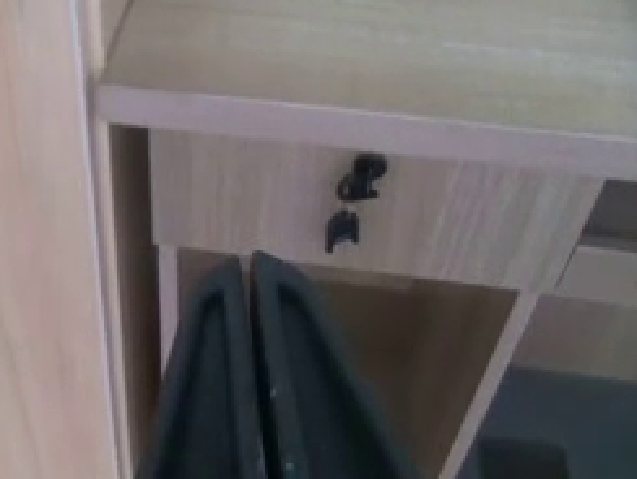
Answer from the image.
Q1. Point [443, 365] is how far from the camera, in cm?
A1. About 86.0 centimeters

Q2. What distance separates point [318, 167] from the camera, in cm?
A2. About 57.3 centimeters

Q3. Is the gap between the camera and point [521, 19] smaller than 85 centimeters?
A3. Yes

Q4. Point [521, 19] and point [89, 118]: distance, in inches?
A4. About 11.7 inches

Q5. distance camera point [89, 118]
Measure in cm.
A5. About 54.1 centimeters

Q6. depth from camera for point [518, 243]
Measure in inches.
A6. About 24.2 inches

